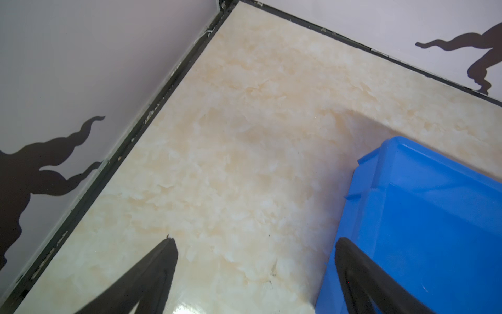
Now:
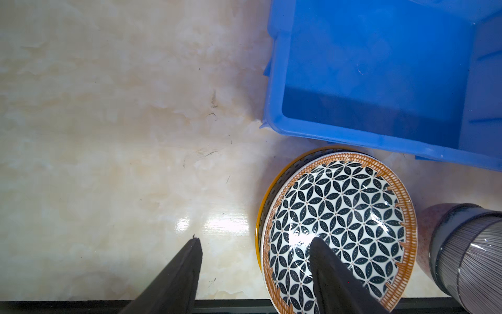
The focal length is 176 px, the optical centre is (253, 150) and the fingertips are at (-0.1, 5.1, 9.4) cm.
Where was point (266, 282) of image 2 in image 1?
out of view
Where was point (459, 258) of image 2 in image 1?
out of view
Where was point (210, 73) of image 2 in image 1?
[277, 242]
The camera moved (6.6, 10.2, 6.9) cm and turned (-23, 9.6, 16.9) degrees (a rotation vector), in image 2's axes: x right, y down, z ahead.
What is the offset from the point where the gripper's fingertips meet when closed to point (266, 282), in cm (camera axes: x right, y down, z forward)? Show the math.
Match in image 1: out of view, so can't triangulate
Depth by eye ≈ 18.9 cm
Right of the camera ≈ 1.4 cm
Down from the camera ≈ 13.3 cm
Offset = (right, down, depth) - fingertips = (1.4, 13.3, 18.9) - (-0.1, 5.1, 9.4) = (1.5, 8.2, 9.5) cm
Would the fingertips close on that exact spot? no
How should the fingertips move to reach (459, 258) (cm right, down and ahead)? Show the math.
Match in image 1: out of view, so can't triangulate
Depth by eye ≈ 20.1 cm
Right of the camera ≈ 23.7 cm
Down from the camera ≈ 11.6 cm
Offset = (right, down, depth) - fingertips = (23.7, 11.6, 20.1) - (-0.1, 5.1, 9.4) = (23.8, 6.5, 10.7) cm
Would the fingertips close on that exact spot? no
